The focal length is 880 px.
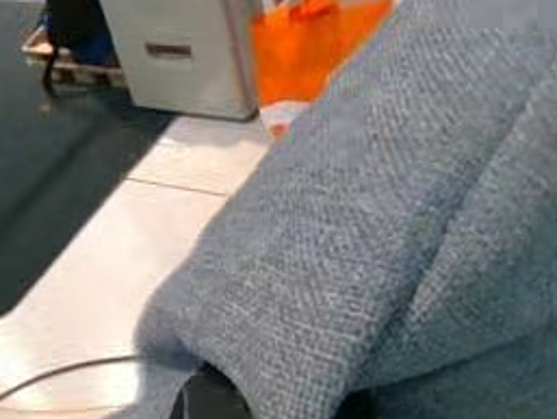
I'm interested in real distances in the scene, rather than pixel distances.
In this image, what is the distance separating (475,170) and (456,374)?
2.3 centimetres

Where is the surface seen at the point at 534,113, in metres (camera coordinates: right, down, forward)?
(0.030, -0.011, 0.108)

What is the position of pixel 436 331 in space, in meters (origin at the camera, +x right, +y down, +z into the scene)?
(0.016, 0.013, 0.094)

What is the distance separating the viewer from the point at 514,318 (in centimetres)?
10.0

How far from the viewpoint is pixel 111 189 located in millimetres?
1495

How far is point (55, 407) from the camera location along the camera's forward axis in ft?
3.809

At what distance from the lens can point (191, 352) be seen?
0.097 meters

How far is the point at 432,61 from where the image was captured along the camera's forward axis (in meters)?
0.115

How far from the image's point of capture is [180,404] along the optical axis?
8.6cm

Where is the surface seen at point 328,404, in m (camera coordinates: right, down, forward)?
(0.005, 0.019, 0.085)

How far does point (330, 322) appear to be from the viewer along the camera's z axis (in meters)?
0.089

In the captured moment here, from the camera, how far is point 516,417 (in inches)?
4.27

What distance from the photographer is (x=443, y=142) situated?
0.341ft

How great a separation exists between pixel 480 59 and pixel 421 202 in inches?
0.98
